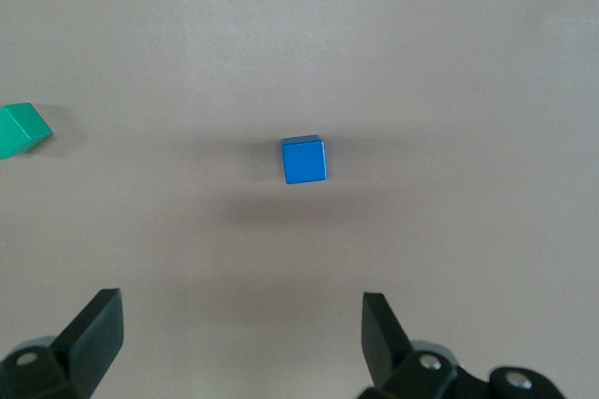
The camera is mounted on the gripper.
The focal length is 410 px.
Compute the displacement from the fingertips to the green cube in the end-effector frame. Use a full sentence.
To land the fingertips on the green cube, translate the gripper 29.1cm to the left, 5.0cm up and 32.6cm forward.
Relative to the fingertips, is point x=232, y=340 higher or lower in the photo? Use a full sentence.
In the photo, point x=232, y=340 appears lower than the fingertips.
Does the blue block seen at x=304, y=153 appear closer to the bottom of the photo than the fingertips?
No.
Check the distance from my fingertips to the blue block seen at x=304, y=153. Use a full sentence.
Measured at the fingertips, my distance to the blue block seen at x=304, y=153 is 32.9cm.
